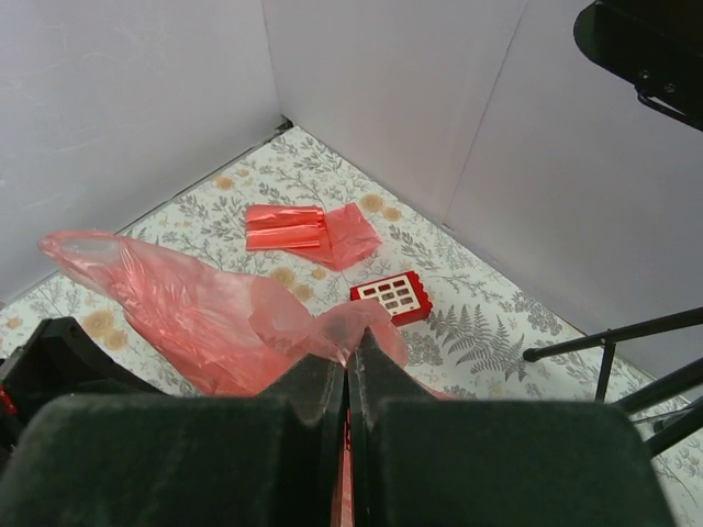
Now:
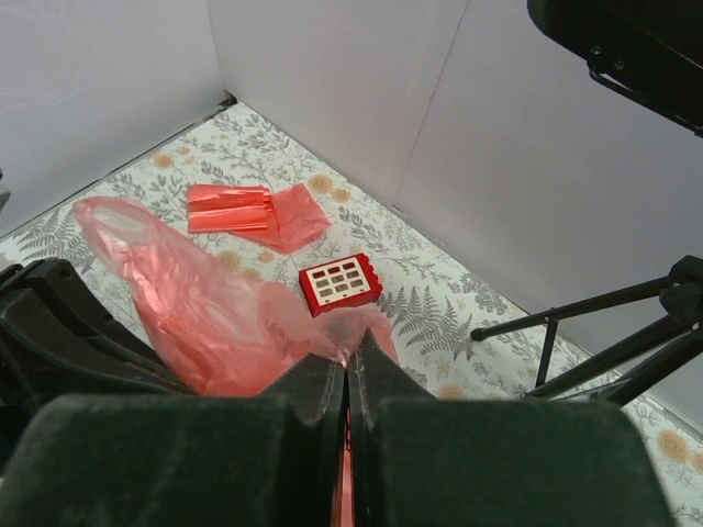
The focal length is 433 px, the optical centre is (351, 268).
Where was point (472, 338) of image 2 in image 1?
[525, 359]
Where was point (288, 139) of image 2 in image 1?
[341, 161]
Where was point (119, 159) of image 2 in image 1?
[185, 182]
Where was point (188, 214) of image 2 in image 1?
[246, 233]
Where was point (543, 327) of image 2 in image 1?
[600, 349]
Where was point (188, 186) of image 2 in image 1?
[247, 206]
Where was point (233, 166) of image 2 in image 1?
[289, 187]
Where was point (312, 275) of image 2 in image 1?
[363, 292]
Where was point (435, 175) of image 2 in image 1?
[486, 193]
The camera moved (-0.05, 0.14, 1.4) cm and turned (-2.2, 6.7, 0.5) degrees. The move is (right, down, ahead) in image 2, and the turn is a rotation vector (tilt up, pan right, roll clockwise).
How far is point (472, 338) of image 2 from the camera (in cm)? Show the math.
Same point in image 1: (525, 359)
Lens distortion: small
Without the rotation = (525, 359) rotated by (2.2, -6.7, -0.5) degrees = (468, 337)
Disparity in x = 468 - 472 = -4 px, too small to triangulate
Depth by eye ≈ 59.5 cm
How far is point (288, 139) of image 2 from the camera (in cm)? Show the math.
Same point in image 1: (341, 161)
Lens distortion: small
Without the rotation = (341, 161) rotated by (2.2, -6.7, -0.5) degrees = (289, 142)
Disparity in y = 142 - 139 = 3 px, too small to triangulate
Depth by eye ≈ 75.2 cm
